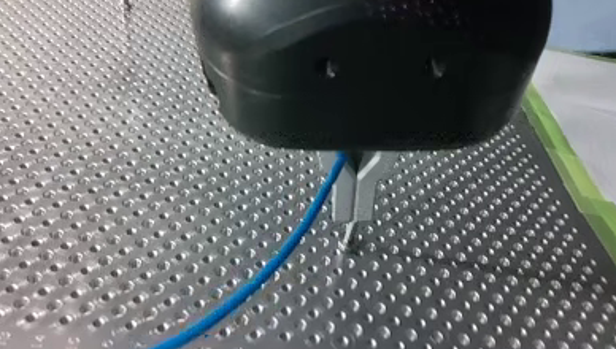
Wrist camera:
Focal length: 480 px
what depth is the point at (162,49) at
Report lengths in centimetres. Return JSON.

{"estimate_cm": 60}

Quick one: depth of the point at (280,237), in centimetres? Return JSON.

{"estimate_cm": 39}

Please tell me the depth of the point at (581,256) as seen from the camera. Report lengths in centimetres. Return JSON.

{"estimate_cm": 44}

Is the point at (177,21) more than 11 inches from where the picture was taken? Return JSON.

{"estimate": true}

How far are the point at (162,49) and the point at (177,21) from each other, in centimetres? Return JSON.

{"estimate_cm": 9}

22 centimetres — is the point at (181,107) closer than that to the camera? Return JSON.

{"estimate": false}

